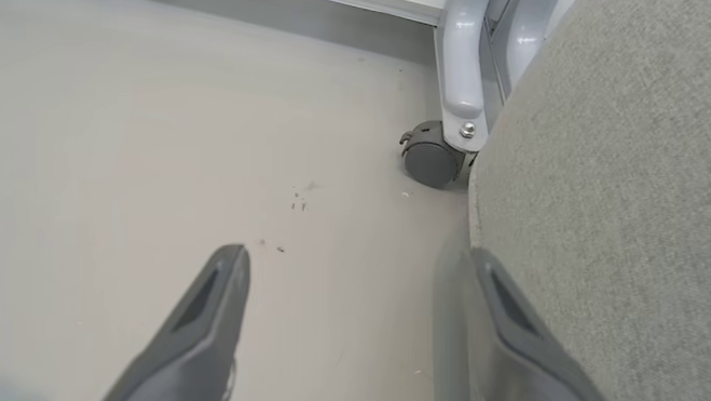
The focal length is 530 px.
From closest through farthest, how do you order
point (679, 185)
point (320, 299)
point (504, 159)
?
point (679, 185) → point (504, 159) → point (320, 299)

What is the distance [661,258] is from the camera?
0.546 feet

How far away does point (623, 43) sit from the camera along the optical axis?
0.732ft

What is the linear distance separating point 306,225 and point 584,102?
259mm

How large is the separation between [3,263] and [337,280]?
9.54 inches

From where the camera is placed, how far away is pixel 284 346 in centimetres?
37.0

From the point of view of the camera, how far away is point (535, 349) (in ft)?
0.270

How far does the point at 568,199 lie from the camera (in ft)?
0.749

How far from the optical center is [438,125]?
495mm

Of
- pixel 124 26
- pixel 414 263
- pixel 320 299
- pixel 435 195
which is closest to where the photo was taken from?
pixel 320 299

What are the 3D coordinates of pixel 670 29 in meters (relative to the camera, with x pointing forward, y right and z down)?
(0.201, 0.116, -0.063)

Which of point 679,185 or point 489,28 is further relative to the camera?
point 489,28

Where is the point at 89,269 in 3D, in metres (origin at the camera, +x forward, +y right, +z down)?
(0.373, -0.194, 0.050)

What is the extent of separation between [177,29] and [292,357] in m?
0.398

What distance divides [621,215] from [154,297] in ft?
1.003

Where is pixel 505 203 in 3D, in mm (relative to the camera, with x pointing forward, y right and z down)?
(291, 81, 2)

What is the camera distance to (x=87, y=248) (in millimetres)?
385

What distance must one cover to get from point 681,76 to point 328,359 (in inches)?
10.80

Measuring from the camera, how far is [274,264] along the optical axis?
0.411 meters

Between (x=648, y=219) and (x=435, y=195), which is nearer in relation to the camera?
(x=648, y=219)

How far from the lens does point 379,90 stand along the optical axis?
1.917 feet

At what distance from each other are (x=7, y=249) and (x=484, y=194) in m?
0.336

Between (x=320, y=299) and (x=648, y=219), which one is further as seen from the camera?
(x=320, y=299)
